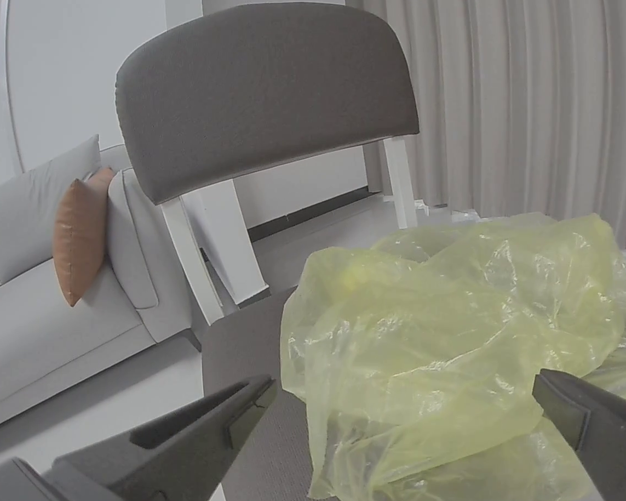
How far back from the lens is the surface at (211, 310)?
0.397 m.

I'd like the distance from the camera to the surface at (492, 27).
0.884 m.

What is the distance between the camera and the surface at (560, 189)?
0.914 m.

Please tell me the depth of the surface at (245, 136) as seen from the camera.
0.329 m.

Which is further off, the surface at (287, 274) or the surface at (205, 22)?
The surface at (287, 274).

